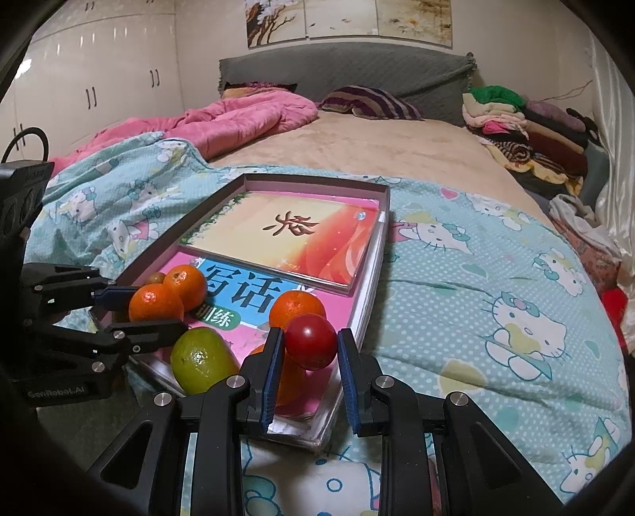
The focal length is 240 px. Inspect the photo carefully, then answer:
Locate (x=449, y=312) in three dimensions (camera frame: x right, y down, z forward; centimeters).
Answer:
(11.1, 3.2, 17.5)

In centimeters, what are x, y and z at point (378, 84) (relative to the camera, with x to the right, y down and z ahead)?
(48.3, -139.0, 138.1)

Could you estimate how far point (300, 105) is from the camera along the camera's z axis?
1.058 meters

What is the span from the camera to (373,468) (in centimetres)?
9.0

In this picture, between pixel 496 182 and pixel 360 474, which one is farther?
pixel 496 182

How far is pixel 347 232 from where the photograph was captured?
0.832 feet

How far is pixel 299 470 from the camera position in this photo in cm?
9.8

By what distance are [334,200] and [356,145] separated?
387 mm

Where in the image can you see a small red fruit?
(310, 341)

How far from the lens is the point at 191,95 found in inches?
78.11

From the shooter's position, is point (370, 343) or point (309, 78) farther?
point (309, 78)

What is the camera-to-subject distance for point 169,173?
43.0 cm

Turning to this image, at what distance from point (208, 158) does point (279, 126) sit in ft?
1.312

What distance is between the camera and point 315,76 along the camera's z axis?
1482 mm

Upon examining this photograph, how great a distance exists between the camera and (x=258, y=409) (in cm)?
6.9

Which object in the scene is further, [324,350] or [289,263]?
[289,263]

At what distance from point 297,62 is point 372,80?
633mm

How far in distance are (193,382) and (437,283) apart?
0.672ft
